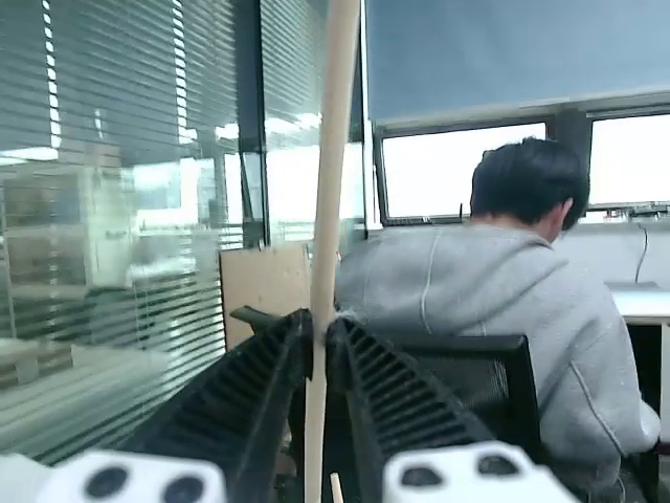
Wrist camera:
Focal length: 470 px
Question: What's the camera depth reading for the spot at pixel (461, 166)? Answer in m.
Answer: 2.49

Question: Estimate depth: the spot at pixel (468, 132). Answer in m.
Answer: 2.46

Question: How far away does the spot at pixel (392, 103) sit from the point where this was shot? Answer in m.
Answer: 2.45

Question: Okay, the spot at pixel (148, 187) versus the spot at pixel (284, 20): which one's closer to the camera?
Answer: spot at pixel (148, 187)

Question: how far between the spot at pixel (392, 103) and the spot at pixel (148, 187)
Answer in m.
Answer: 1.63

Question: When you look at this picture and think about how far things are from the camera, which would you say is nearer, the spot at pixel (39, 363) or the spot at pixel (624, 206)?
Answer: spot at pixel (39, 363)

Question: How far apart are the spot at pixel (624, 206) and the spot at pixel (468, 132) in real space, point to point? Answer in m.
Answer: 0.81

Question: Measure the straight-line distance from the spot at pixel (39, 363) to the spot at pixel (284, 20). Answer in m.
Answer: 1.34

